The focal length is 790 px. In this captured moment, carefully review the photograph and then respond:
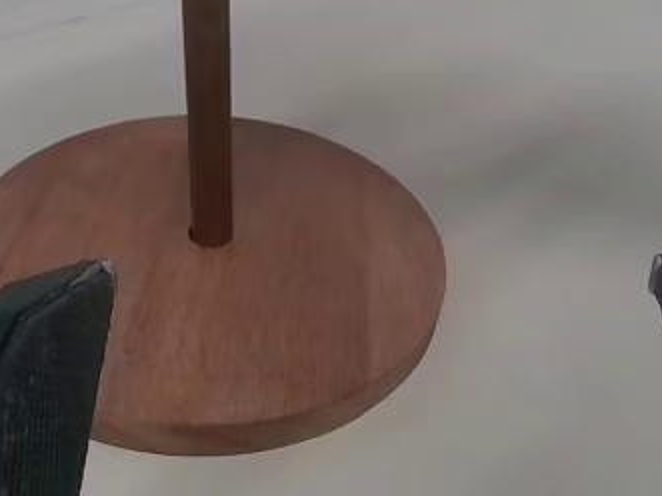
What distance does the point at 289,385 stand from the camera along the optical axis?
186 millimetres

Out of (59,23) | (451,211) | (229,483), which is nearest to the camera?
(229,483)

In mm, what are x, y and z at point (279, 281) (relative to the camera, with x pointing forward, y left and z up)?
(214, 14, -9)

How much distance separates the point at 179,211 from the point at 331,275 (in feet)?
0.161

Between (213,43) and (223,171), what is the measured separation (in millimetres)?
37

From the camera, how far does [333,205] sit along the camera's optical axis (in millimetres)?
246

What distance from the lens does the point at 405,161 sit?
29.5 centimetres

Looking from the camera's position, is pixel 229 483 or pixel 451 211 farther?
pixel 451 211

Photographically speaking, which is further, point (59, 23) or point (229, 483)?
point (59, 23)

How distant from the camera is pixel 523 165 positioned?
0.302m

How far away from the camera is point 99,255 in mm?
211

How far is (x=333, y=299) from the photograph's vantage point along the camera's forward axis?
212mm

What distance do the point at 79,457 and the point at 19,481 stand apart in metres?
0.018

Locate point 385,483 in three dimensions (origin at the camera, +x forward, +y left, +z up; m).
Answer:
(0.182, -0.012, -0.053)

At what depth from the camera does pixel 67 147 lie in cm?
25.0

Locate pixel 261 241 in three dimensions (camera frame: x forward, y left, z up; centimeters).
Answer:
(22.6, 2.0, 0.2)

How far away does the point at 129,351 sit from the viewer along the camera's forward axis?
0.612 ft

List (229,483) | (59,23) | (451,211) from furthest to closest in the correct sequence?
(59,23) > (451,211) > (229,483)

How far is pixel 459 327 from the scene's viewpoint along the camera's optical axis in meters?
0.227

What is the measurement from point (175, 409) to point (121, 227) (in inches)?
2.61

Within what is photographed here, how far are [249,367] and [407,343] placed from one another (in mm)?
42

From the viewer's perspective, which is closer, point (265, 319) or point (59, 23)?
point (265, 319)

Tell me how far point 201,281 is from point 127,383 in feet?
0.126
